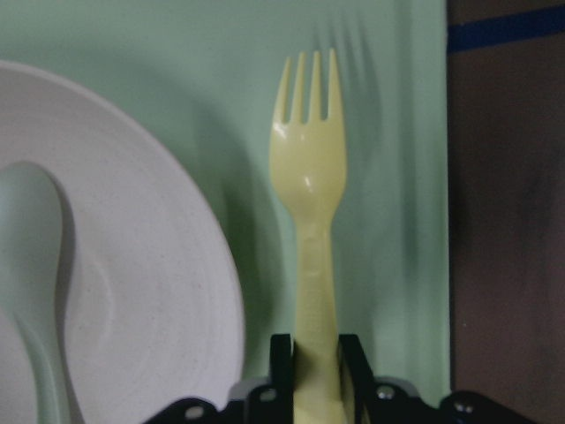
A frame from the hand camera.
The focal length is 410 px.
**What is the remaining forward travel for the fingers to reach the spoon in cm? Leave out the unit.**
1.6

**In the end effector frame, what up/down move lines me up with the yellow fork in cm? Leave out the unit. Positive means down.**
-7.9

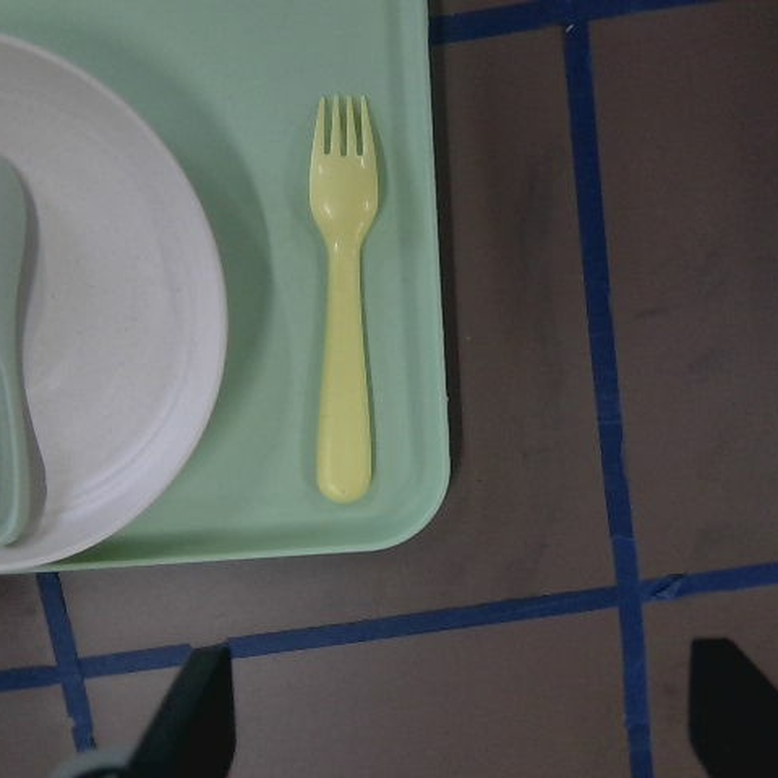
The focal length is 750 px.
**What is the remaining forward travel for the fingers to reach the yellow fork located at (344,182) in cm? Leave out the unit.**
13.7

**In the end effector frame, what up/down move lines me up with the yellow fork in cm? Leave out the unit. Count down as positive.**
-12.3

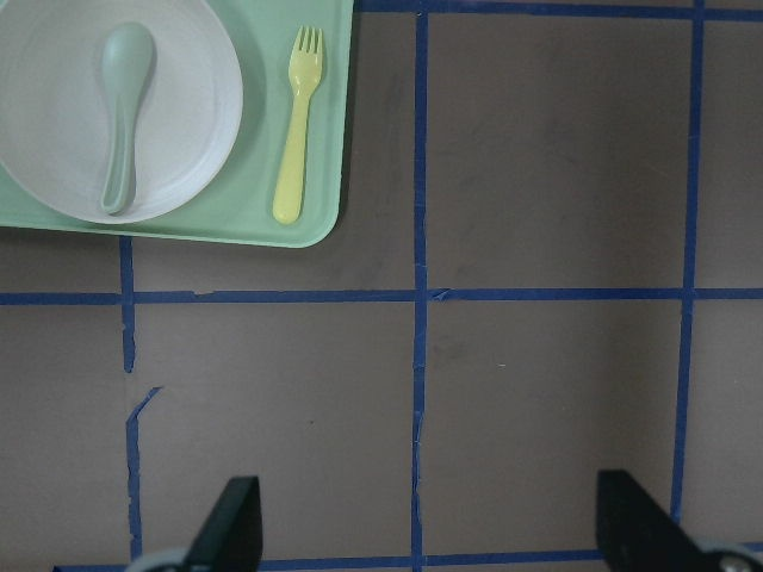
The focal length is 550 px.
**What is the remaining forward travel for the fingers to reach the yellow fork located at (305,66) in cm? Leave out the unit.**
30.8

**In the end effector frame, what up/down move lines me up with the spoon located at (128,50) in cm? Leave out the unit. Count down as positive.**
-21.6

